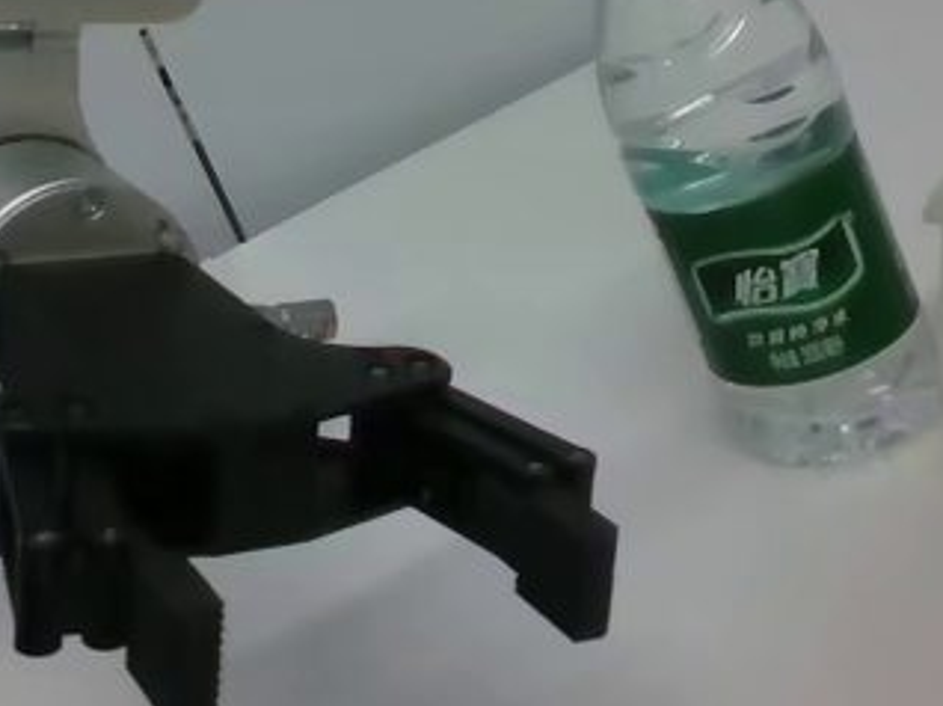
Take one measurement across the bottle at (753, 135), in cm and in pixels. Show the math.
True size ≈ 5.7 cm
Endpoints: (633, 179), (842, 103)
Size in the image = sqrt((842 - 633)^2 + (179 - 103)^2) = 222 px
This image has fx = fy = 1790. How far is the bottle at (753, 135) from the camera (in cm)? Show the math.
Distance from the camera = focal length * true size / size in the image = 1790 * 5.7 / 222 = 46.0 cm
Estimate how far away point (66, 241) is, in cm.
41.0
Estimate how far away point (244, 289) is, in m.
0.809
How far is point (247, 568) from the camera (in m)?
0.567
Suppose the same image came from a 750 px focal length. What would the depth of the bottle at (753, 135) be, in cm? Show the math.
Distance from the camera = focal length * true size / size in the image = 750 * 5.7 / 222 = 19.3 cm
